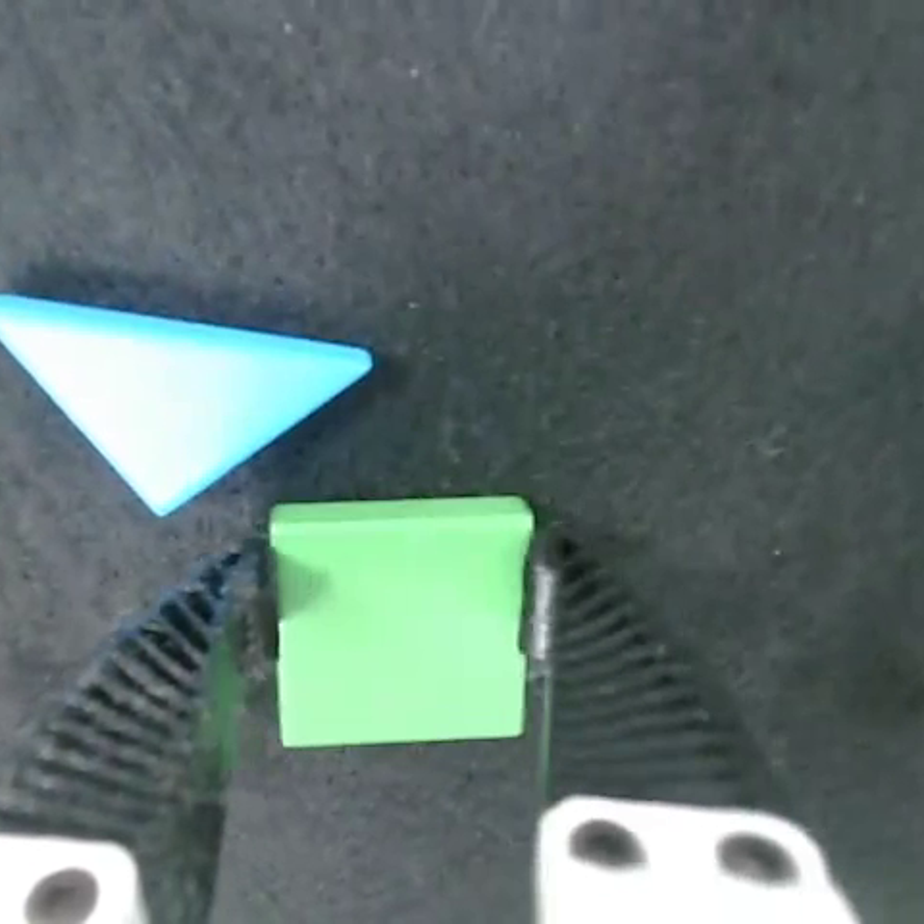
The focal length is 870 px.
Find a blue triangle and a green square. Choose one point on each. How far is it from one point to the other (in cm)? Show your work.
Blue triangle: at (174, 395), depth ~ 10.7 cm
Green square: at (399, 624), depth ~ 11.6 cm
Gap across the image ~ 4.1 cm
Depth gap = 11.6 - 10.7 = 0.9 cm
Straight-line distance = sqrt(gap across the image**2 + depth gap**2) = sqrt(4.1**2 + 0.9**2) = 4.2 cm
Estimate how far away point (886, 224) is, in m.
0.111
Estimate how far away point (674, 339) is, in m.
0.115
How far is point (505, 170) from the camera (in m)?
0.108
